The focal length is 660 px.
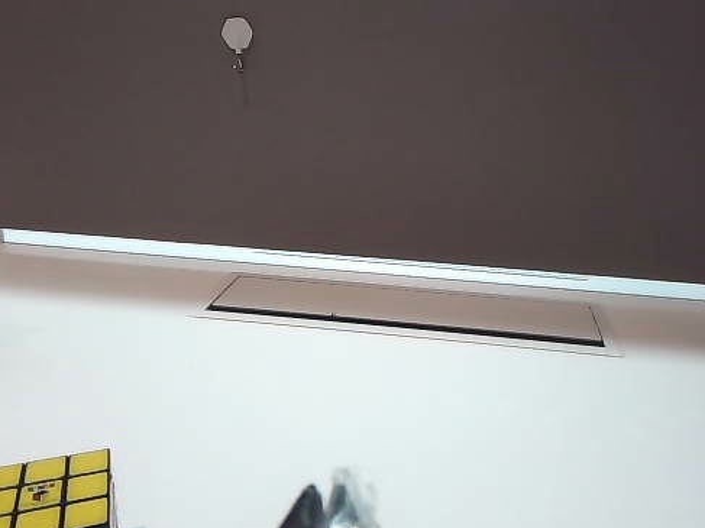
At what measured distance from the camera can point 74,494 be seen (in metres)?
0.308

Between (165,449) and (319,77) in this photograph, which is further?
(319,77)

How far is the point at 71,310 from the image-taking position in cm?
63.3

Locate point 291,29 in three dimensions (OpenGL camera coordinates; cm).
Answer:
(-6.0, 23.2, -64.9)

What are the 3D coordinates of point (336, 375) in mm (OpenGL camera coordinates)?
(-12, -88, -524)

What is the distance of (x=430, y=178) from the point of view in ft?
2.221

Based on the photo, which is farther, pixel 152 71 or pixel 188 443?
pixel 152 71

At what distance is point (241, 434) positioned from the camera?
450 millimetres

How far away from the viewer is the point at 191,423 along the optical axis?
46.2 cm

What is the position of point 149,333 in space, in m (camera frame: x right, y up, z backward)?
(-0.176, -0.060, -0.589)

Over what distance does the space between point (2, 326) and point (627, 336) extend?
56.0cm

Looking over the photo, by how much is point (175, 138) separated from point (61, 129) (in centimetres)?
12.8

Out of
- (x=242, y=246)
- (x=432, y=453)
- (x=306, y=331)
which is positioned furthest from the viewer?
(x=242, y=246)

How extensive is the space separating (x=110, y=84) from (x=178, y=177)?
0.381 feet

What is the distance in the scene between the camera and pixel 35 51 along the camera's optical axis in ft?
2.311

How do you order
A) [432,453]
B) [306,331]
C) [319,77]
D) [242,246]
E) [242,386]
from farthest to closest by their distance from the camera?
[242,246], [319,77], [306,331], [242,386], [432,453]

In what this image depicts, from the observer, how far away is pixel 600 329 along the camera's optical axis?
0.611 m

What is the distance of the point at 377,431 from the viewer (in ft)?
1.483

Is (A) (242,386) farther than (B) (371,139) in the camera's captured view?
No

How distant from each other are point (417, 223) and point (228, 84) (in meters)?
0.243

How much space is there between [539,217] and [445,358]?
0.687ft

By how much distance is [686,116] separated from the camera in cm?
61.0

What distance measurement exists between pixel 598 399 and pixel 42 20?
647mm
